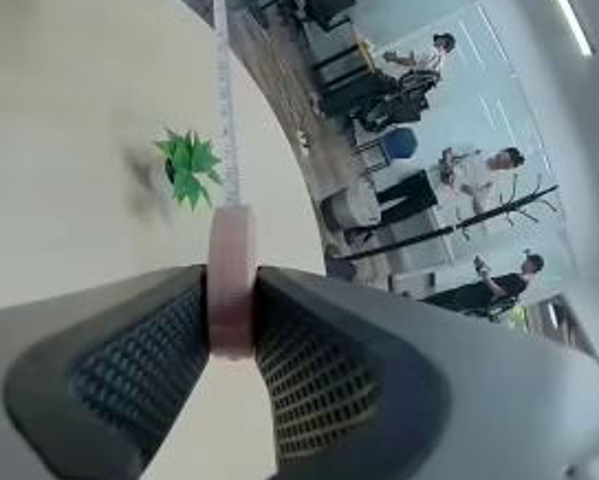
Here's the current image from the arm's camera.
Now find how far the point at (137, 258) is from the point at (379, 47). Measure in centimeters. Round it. ~440 cm
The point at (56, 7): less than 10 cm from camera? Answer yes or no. no
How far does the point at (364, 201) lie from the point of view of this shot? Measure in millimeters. ~2806 mm
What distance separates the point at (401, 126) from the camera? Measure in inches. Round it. ~169 in
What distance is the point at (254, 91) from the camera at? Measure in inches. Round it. ~30 in
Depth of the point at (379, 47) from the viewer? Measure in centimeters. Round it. ~382 cm
